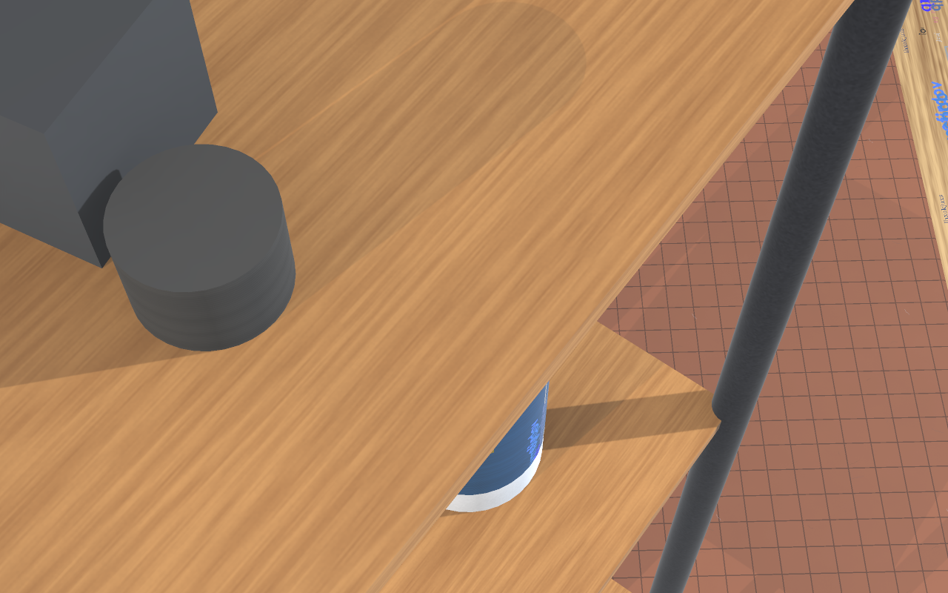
What's farther from the viewpoint: the spot at pixel 857,18 or the cylinder at 201,246? Answer: The spot at pixel 857,18.
So how far away from us is the spot at pixel 107,319 in this picture? Answer: ~24.8 cm.
How long would a straight line from the cylinder at 201,246 to the spot at pixel 107,319 be? Answer: ~2.9 cm.
